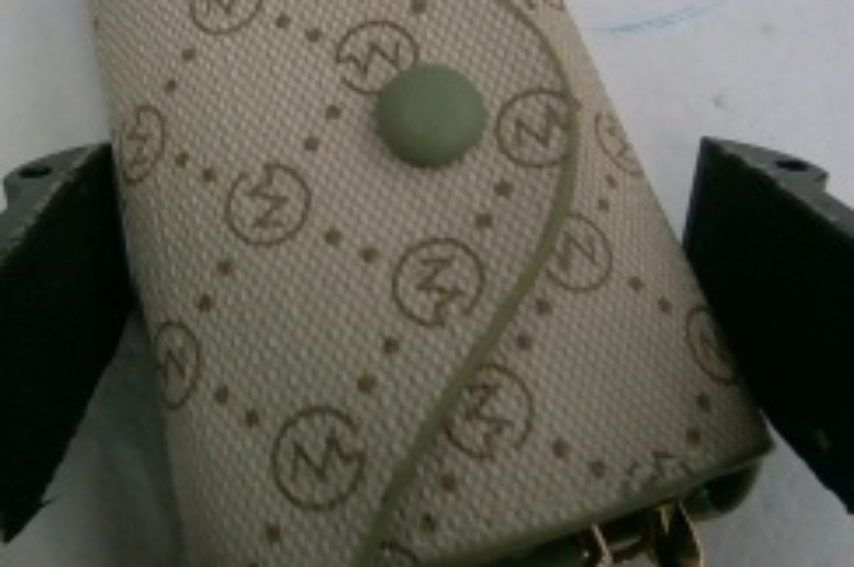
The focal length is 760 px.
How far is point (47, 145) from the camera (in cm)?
10.7
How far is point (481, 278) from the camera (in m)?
0.069
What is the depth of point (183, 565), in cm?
8.9
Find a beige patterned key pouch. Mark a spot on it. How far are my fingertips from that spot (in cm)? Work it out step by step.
Where the fingertips would meet: pixel (402, 274), depth ≈ 11.2 cm
Beige patterned key pouch: pixel (453, 393), depth ≈ 6.7 cm
Forward = object depth - fingertip depth = 6.7 - 11.2 = -4.5 cm
Right of the fingertips ≈ 0.1 cm
Down from the fingertips ≈ 0.8 cm
Distance = √(forward² + right² + down²) = √((-4.5)² + 0.1² + 0.8²) = 4.6 cm
